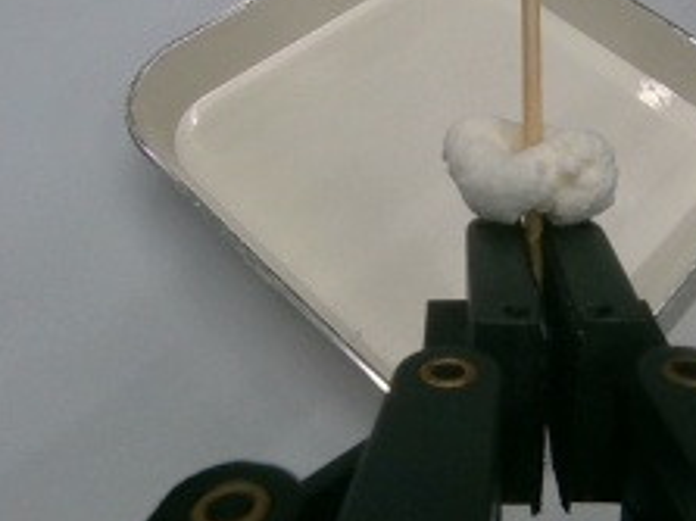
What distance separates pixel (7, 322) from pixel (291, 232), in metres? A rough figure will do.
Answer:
0.07 m
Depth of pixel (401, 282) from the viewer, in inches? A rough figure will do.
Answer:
7 in
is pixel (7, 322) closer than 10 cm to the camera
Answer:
Nope
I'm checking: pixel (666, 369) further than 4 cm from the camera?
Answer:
Yep
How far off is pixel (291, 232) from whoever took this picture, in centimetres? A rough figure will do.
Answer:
19 cm
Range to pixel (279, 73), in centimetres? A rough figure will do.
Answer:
22 cm
